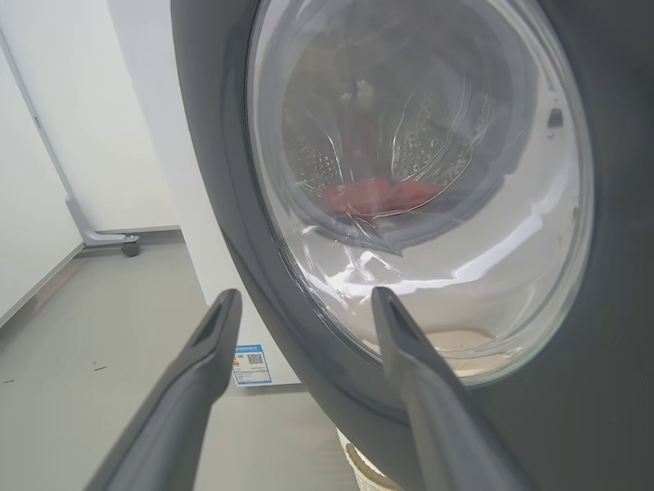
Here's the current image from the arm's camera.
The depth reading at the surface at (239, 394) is 604 millimetres.
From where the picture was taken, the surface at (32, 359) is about 700 millimetres away.
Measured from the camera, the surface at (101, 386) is 632 millimetres away.
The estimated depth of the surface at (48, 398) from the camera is 611 millimetres.
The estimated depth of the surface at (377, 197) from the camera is 468 millimetres.
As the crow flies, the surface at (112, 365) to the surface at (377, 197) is 646 millimetres.
